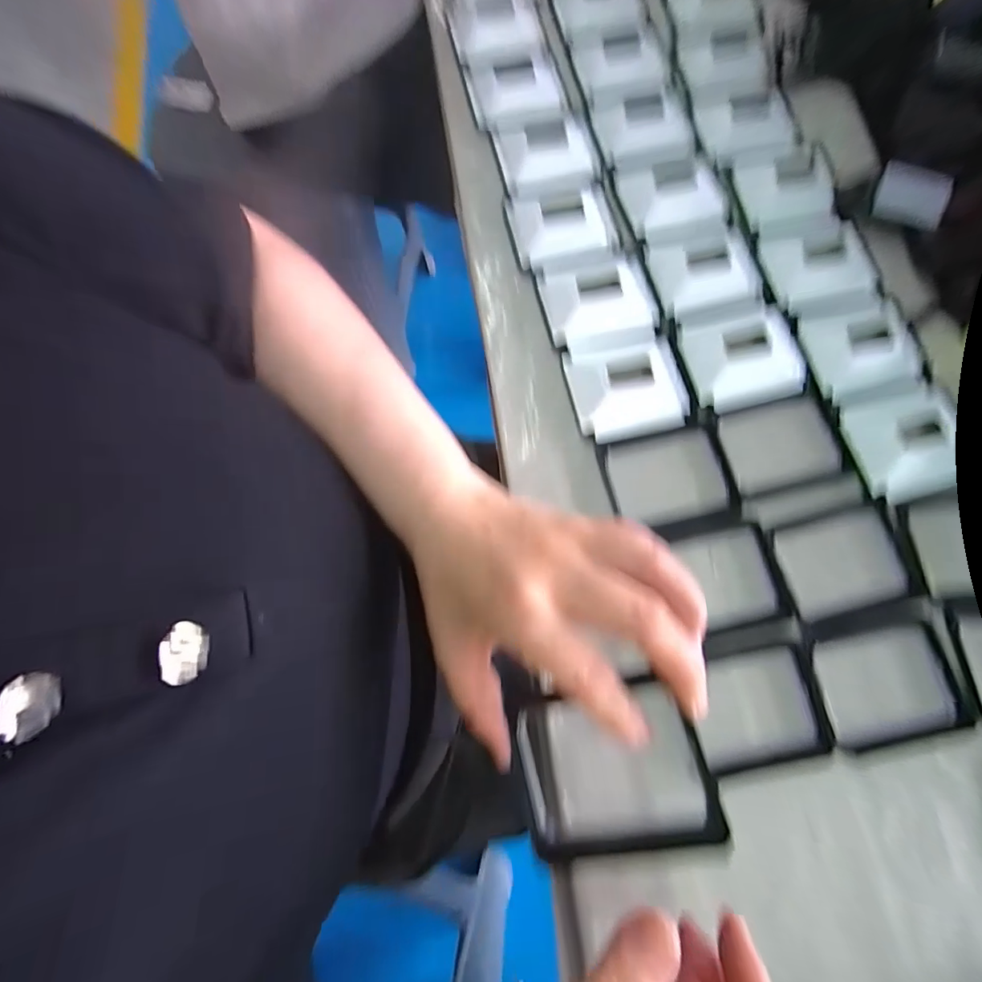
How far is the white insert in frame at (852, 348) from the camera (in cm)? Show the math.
Endpoints: (809, 367), (915, 341)
True size ≈ 7.4 cm
Size in the image = √((915 − 809)² + (367 − 341)²) = 109 px
Focal length ≈ 460 px
Distance = focal length × true size ÷ size in the image = 460 × 7.4 ÷ 109 = 31.2 cm
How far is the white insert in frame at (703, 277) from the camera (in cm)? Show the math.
Endpoints: (654, 287), (754, 262)
True size ≈ 7.3 cm
Size in the image = √((754 − 654)² + (287 − 262)²) = 103 px
Distance = focal length × true size ÷ size in the image = 460 × 7.3 ÷ 103 = 32.6 cm
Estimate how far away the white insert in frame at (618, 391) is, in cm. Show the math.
Endpoints: (572, 402), (682, 380)
True size ≈ 7.5 cm
Size in the image = √((682 − 572)² + (402 − 380)²) = 112 px
Distance = focal length × true size ÷ size in the image = 460 × 7.5 ÷ 112 = 30.8 cm
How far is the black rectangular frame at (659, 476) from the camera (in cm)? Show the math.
Endpoints: (611, 491), (721, 466)
True size ≈ 7.3 cm
Size in the image = √((721 − 611)² + (491 − 466)²) = 113 px
Distance = focal length × true size ÷ size in the image = 460 × 7.3 ÷ 113 = 29.7 cm
